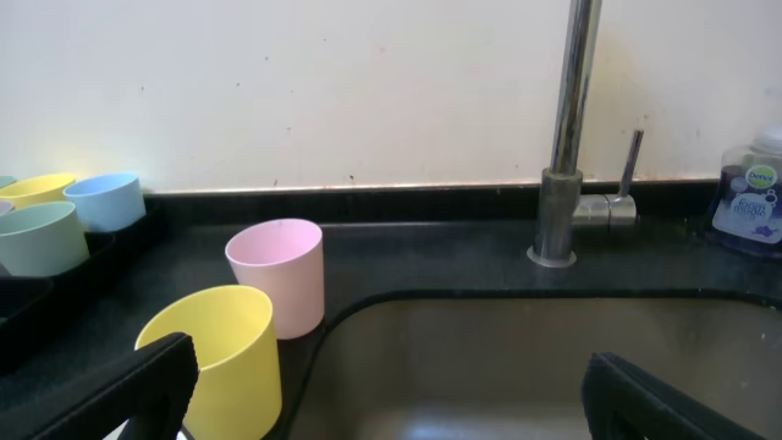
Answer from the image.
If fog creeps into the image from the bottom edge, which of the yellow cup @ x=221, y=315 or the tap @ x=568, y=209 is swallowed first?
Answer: The yellow cup
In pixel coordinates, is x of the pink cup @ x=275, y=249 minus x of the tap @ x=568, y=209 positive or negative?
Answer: Negative
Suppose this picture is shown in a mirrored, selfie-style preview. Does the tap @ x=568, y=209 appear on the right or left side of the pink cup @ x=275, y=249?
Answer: Left
